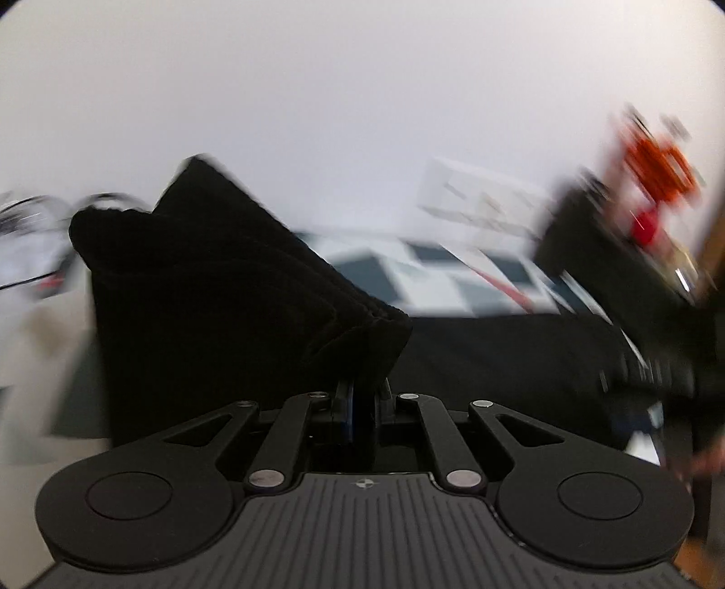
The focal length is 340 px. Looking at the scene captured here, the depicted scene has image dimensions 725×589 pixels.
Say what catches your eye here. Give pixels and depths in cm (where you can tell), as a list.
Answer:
- black garment [217,290]
- patterned tabletop [434,281]: 51.9 cm

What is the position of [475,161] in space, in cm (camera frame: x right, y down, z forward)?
(19.5, -25.0, 54.2)

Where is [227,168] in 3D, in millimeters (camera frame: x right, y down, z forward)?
(-208, -202, 456)

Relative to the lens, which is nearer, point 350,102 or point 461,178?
point 350,102

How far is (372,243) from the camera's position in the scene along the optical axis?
56.4 cm

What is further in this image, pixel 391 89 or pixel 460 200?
pixel 460 200

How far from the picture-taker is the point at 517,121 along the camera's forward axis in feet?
1.668

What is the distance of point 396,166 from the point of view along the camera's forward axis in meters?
0.521

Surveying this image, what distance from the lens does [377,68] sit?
0.415 metres

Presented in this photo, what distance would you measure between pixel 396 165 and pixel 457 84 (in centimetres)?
17.5

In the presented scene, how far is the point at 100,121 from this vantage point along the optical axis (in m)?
0.331

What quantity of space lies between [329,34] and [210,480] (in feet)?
1.703

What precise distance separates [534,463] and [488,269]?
0.589 m

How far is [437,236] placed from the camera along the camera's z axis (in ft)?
2.043

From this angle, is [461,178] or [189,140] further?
[461,178]

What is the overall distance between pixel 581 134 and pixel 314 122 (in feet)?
1.805

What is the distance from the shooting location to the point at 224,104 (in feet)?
1.290

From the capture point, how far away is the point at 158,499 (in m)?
0.048
